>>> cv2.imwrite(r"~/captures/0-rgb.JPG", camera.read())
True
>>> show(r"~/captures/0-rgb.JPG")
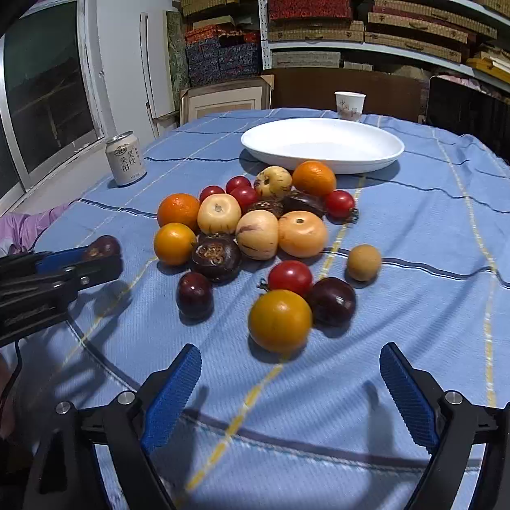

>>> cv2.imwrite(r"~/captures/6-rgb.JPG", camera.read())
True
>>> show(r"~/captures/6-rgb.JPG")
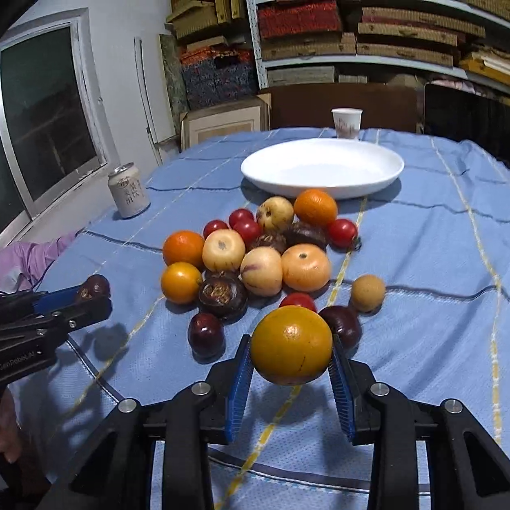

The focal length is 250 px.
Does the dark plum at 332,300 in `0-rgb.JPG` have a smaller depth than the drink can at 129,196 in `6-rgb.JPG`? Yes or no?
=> yes
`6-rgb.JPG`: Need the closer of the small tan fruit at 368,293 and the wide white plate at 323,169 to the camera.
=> the small tan fruit
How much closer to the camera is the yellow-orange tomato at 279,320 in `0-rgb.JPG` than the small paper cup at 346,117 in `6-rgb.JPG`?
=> 349 mm
